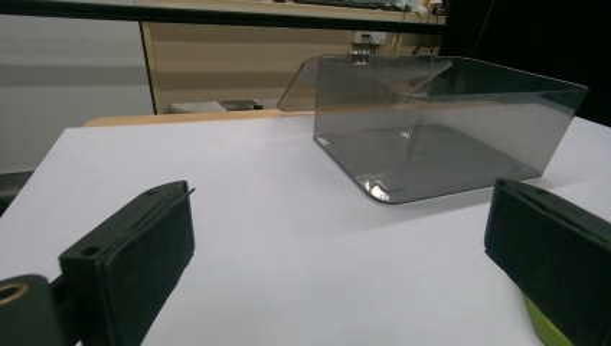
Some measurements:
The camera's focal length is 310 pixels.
**Question:** Check whether the distance from the camera to the spot at x=333, y=253 exceeds 50 cm.
**Answer:** no

**Question:** Of the spot at x=311, y=326 and the spot at x=170, y=172, which is a longer way from the camera? Reply in plain English.
**Answer:** The spot at x=170, y=172 is the farther one.

**Question:** i need the depth for the spot at x=152, y=78
Reply in plain English.
**Answer:** 128.1 cm.

**Question:** Which is at less depth: the spot at x=175, y=137 or the spot at x=297, y=189? Reply in plain English.
**Answer:** That would be the spot at x=297, y=189.

**Question:** Find the depth of the spot at x=323, y=113. Reply in plain English.
**Answer:** Looks like 34.8 cm.

**Question:** Distance, the spot at x=333, y=253 to the spot at x=152, y=78? Reply in plain English.
**Answer:** Close to 132.4 cm.

**Question:** How distant is the spot at x=175, y=137 from the spot at x=297, y=189? Reply in plain English.
**Answer:** 17.4 cm or so.

